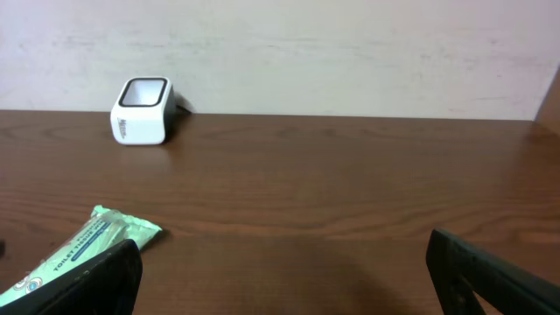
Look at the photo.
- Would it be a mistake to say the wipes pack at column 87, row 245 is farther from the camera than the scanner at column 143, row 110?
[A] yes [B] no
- A
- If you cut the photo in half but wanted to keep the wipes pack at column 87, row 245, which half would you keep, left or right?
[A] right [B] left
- B
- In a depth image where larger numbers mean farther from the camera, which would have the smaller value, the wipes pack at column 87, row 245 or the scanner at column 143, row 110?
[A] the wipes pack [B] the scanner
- A
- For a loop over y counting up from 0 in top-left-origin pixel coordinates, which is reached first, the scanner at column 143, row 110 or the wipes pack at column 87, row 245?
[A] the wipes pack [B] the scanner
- B
